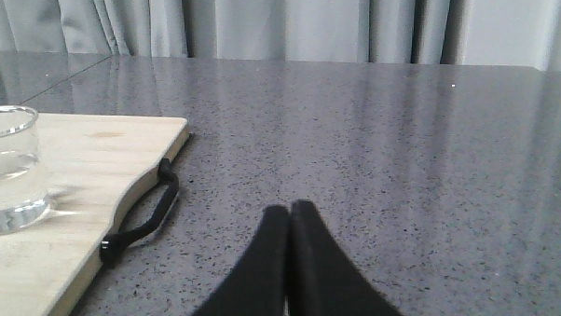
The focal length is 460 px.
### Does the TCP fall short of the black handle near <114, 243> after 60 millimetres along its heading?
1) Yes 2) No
1) Yes

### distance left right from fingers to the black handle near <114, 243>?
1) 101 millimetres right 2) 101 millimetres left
2) 101 millimetres left

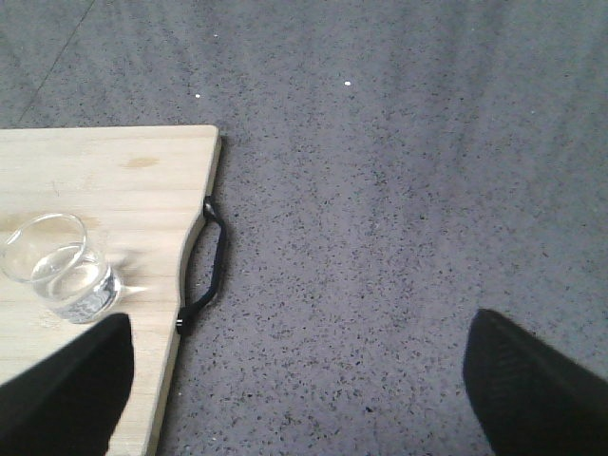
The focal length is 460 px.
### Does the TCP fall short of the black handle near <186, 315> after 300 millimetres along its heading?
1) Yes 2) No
2) No

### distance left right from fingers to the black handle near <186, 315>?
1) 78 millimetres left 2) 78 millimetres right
1) 78 millimetres left

